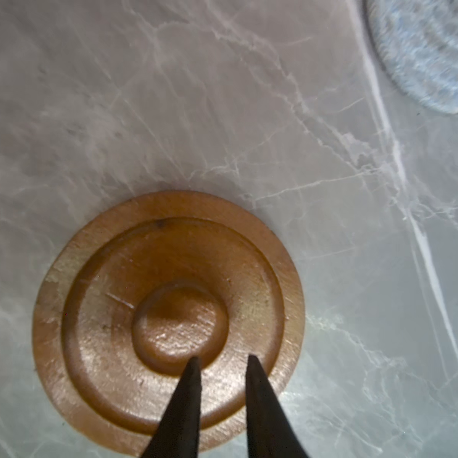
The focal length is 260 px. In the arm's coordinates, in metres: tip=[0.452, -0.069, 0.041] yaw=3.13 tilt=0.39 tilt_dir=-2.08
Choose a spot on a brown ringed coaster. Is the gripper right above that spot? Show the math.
Brown ringed coaster: at (168, 317)
Spot straight below the gripper: (213, 345)
Gap right in the picture ≈ -0.018 m
Gap up in the picture ≈ 0.013 m
Picture right, in the arm's axes = (cos(yaw), sin(yaw)) = (cos(3.13), sin(3.13)) = (-1.000, 0.012)
Picture up, in the arm's axes = (-sin(yaw), cos(yaw)) = (-0.012, -1.000)
Move = gap right × picture right + gap up × picture up = -0.018 × (-1.000, 0.012) + 0.013 × (-0.012, -1.000) = (0.018, -0.013) m
Goal = tip + move = (0.452, -0.069) + (0.018, -0.013) = (0.470, -0.082) m
Length of the move = √(0.018² + (-0.013)²) = 0.022 m
Lined up (within 0.02 m)? 0.022 ≥ 0.02, so no
